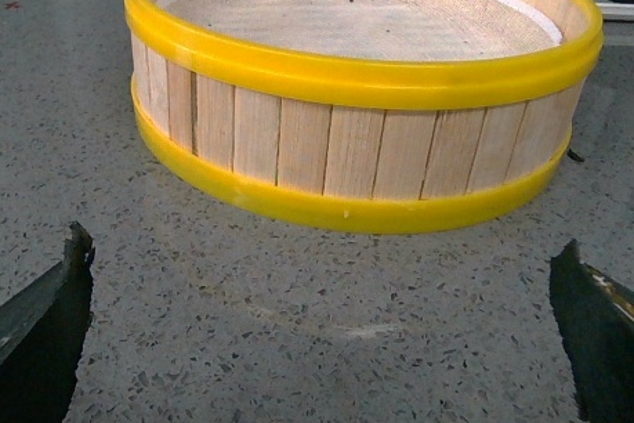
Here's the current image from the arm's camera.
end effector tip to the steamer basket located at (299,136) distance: 9.2 centimeters
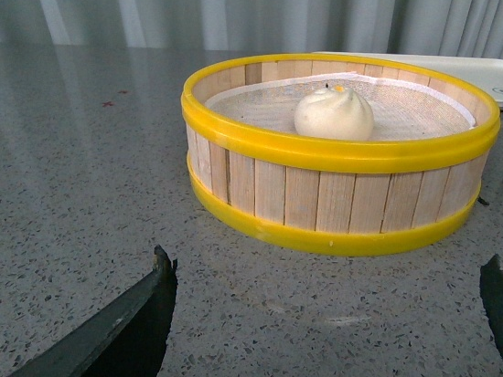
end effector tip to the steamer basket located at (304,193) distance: 8.7 centimeters
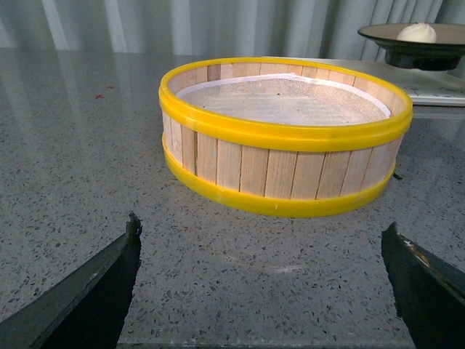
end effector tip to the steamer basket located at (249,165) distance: 9.1 centimeters
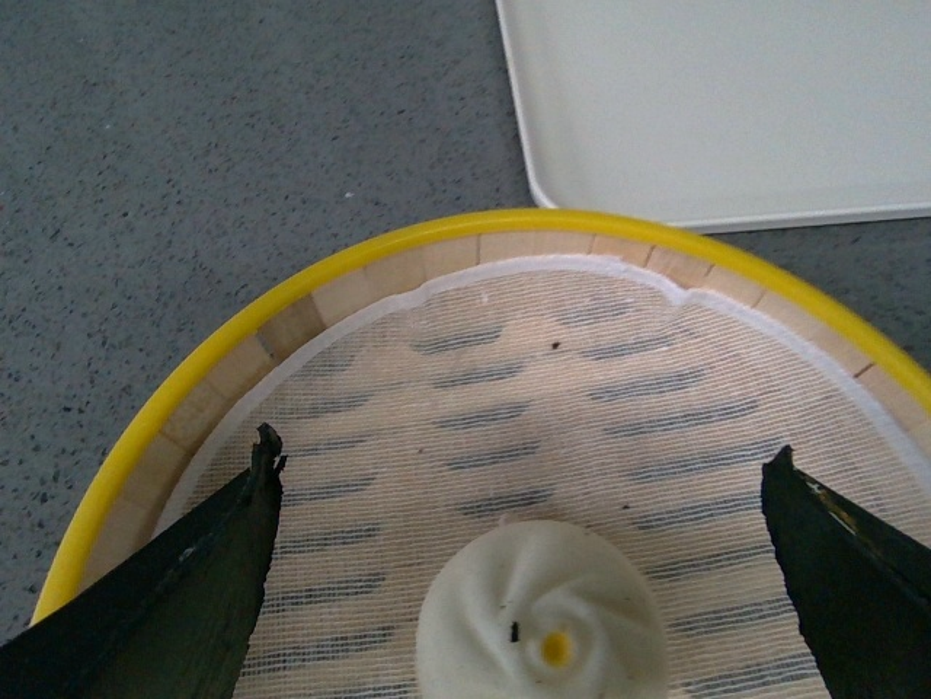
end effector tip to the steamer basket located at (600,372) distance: 8.8 centimeters
